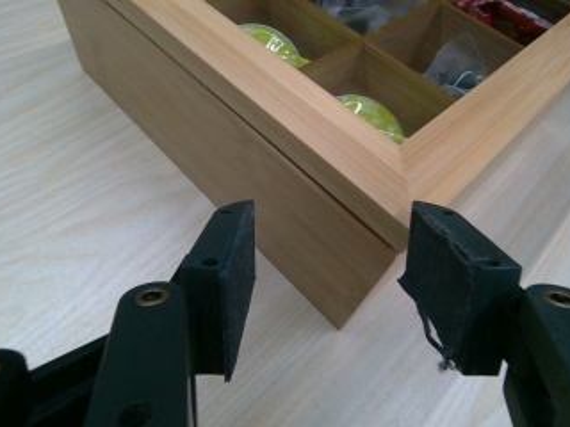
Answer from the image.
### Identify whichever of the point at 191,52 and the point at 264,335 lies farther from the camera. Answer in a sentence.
The point at 264,335 is the more distant one.

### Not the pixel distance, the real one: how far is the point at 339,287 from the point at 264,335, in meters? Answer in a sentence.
My estimate is 0.044 m.

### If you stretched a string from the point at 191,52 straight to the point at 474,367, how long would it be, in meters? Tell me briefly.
0.130 m or so.

